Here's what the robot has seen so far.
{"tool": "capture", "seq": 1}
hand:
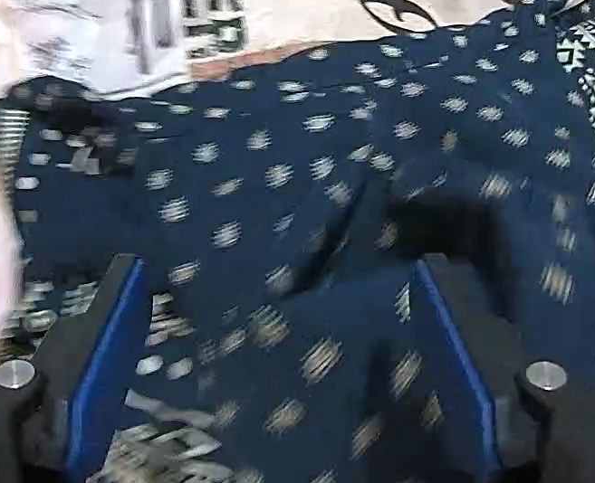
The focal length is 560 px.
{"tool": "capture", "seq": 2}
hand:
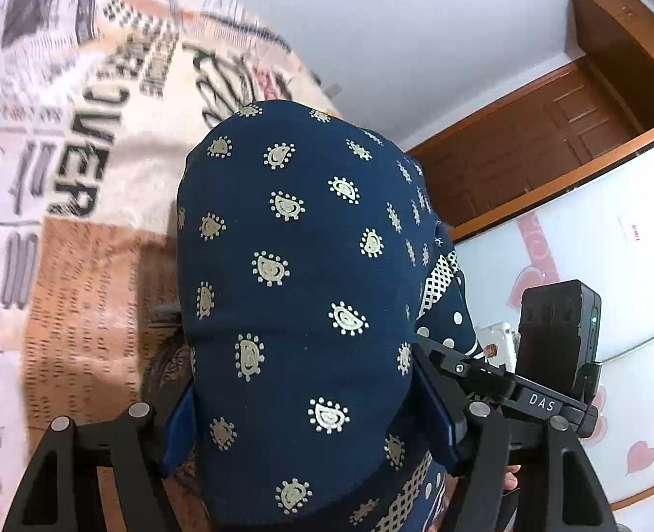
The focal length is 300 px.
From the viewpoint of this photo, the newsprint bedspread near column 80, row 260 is 158 mm away.
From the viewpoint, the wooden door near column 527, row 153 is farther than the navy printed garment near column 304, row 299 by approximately 1469 mm.
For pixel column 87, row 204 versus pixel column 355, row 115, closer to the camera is pixel column 87, row 204.
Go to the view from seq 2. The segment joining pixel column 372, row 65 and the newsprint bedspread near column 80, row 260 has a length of 1755 mm.
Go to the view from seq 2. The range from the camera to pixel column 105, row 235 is 175 mm.
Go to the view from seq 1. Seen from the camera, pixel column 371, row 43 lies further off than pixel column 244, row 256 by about 62 mm.
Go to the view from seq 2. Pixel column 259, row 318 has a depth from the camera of 77 mm.
